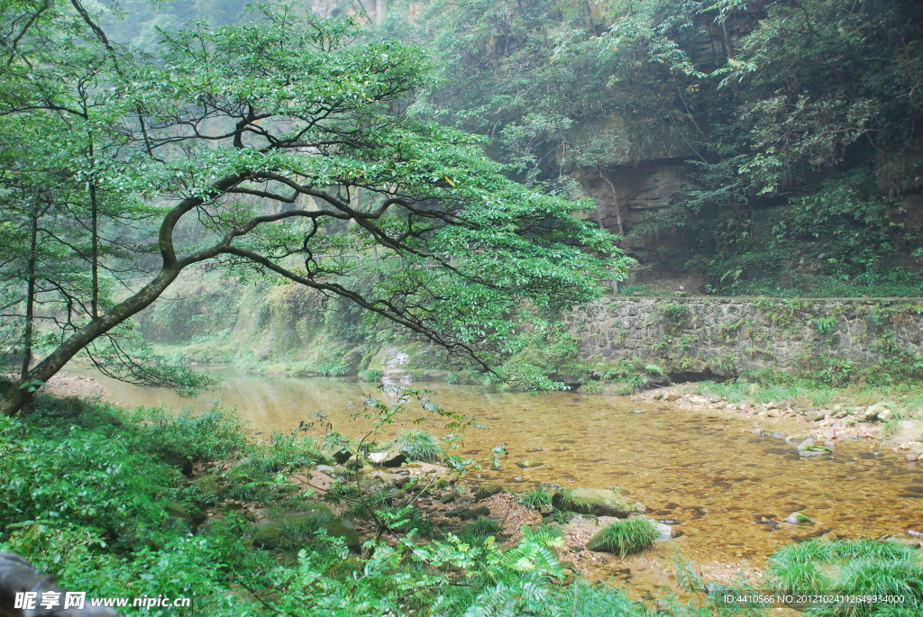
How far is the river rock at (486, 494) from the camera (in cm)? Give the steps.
Edge pixels: (473, 496), (501, 485)
Actual size ~ 37.1 cm
Size in the image = sqrt((501 - 473)**2 + (496 - 485)**2) = 30 px
Focal length ~ 530 px
Distance = focal length * actual size / size in the image = 530 * 37.1 / 30 = 655.4 cm
